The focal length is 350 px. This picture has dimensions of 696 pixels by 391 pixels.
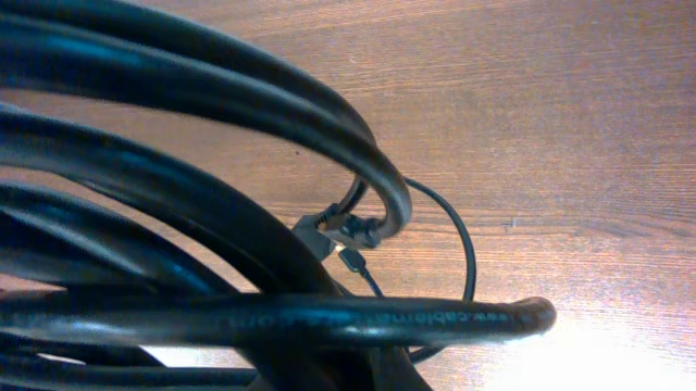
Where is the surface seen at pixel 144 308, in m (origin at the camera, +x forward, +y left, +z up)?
(0.063, 0.036, -0.021)

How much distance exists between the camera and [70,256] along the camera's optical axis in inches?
2.45

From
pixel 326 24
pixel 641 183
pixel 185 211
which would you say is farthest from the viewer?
pixel 326 24

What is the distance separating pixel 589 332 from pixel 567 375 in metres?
0.047

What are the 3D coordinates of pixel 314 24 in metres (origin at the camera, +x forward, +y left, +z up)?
(0.468, 0.040, 0.226)

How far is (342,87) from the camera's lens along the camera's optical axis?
44.3 centimetres

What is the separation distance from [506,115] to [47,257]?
418mm

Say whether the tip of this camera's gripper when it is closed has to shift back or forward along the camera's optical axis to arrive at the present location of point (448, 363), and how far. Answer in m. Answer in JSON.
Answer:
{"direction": "forward", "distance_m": 0.268}

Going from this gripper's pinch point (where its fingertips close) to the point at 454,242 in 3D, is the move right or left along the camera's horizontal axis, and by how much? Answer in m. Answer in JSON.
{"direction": "right", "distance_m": 0.118}

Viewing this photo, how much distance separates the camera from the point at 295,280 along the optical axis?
6.9 cm

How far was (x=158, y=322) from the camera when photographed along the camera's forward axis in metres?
0.062

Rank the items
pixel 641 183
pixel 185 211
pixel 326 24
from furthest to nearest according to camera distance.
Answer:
1. pixel 326 24
2. pixel 641 183
3. pixel 185 211

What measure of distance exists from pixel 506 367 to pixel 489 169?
0.669ft

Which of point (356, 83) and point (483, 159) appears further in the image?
point (356, 83)

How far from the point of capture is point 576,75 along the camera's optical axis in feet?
1.263

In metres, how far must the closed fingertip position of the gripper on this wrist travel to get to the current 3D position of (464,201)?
0.322

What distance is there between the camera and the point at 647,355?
12.91 inches

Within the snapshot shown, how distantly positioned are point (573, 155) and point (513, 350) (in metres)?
0.211

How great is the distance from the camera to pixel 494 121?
396 millimetres

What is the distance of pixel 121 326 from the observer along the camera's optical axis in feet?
0.204

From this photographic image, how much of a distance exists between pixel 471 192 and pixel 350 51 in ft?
0.760

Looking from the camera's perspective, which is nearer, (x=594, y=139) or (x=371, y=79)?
(x=594, y=139)

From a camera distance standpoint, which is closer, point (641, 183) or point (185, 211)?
point (185, 211)

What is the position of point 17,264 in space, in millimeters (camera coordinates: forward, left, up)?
(61, 57, -12)

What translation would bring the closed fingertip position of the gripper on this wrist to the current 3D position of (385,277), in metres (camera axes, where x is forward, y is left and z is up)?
(0.297, -0.045, -0.058)

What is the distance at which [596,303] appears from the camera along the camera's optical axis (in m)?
0.344

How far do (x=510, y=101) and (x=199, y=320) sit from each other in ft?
1.359
